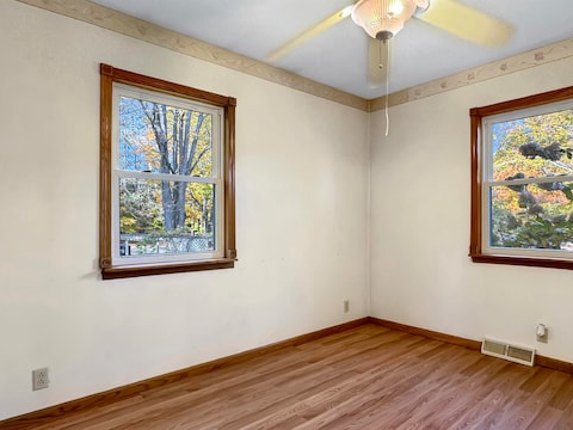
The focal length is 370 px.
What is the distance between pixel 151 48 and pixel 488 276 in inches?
130

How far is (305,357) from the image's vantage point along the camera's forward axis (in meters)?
3.19

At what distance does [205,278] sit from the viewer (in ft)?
9.80

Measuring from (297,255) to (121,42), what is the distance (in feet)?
7.28

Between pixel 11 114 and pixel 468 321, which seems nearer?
pixel 11 114

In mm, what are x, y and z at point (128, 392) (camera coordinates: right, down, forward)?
(-1056, 1193, 2588)

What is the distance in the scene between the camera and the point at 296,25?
8.69 feet

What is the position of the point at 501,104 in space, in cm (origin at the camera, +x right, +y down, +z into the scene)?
(188, -96, 311)

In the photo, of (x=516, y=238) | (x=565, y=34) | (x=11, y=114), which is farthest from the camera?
(x=516, y=238)

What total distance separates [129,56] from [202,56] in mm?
559

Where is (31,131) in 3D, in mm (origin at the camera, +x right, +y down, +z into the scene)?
(-1483, -486, 2293)

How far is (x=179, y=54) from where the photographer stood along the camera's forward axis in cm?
287

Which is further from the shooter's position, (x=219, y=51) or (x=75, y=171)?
(x=219, y=51)

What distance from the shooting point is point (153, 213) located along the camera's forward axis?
2.81 meters

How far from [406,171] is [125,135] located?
8.71 ft

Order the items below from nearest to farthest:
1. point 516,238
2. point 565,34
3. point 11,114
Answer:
point 11,114, point 565,34, point 516,238

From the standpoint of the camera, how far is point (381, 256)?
162 inches

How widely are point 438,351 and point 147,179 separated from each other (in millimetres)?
2837

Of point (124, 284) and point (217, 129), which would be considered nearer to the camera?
point (124, 284)

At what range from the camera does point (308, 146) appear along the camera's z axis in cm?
368

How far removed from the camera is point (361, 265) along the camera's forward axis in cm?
417

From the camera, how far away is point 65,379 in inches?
93.6

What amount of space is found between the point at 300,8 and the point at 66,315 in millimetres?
2433
